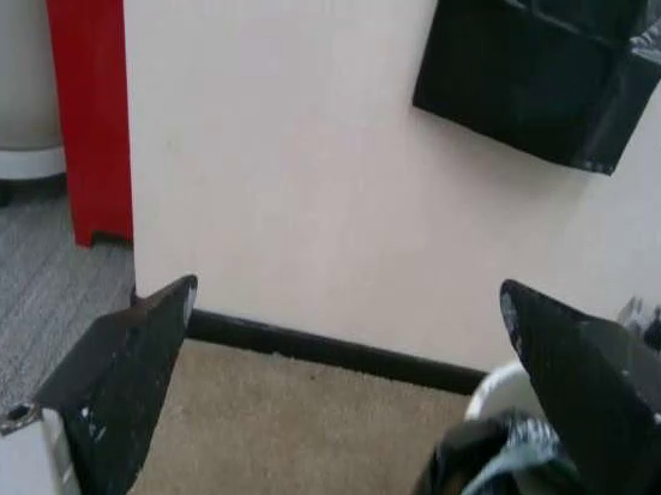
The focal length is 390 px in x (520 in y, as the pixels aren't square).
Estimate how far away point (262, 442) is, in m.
0.647
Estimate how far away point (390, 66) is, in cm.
52.1
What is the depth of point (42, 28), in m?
0.695
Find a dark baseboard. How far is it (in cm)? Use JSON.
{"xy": [210, 326], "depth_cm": 73.2}
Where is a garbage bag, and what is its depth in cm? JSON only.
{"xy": [553, 78], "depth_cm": 49.2}
